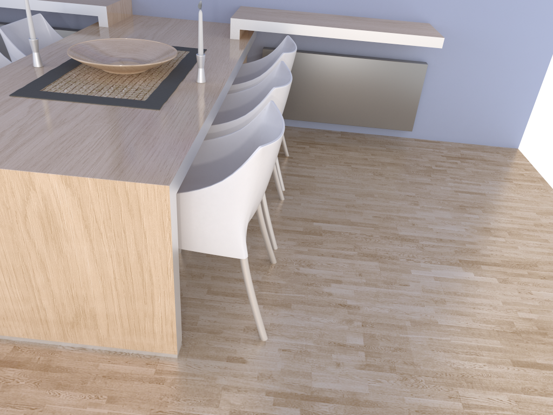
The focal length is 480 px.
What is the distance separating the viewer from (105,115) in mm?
1775

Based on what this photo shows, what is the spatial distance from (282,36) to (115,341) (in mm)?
2452

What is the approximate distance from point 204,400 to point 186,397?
6 centimetres

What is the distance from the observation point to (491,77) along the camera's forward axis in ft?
11.2

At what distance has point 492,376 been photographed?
1.78 meters

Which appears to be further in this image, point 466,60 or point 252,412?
point 466,60

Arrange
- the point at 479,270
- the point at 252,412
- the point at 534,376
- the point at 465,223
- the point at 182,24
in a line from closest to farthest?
the point at 252,412 → the point at 534,376 → the point at 479,270 → the point at 465,223 → the point at 182,24

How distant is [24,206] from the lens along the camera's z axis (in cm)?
144

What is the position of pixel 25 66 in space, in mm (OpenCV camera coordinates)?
(-1150, -645, 2196)

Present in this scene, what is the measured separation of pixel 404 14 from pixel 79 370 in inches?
115

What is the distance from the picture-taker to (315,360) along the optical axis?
1780mm

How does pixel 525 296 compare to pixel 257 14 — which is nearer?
pixel 525 296

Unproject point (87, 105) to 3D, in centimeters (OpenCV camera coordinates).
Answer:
(-73, -40, 185)

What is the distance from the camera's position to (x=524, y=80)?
3.42m

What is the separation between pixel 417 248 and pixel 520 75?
1.81 m

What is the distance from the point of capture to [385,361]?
1.80m

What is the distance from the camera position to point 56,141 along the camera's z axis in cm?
156

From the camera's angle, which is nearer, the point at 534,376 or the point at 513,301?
the point at 534,376

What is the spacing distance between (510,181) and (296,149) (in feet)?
4.74

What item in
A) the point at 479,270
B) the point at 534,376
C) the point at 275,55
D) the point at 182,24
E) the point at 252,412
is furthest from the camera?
the point at 182,24

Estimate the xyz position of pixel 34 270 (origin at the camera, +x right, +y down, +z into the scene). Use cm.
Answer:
(-79, 21, 157)

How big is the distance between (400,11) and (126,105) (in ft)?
7.18

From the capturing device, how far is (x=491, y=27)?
3256 millimetres
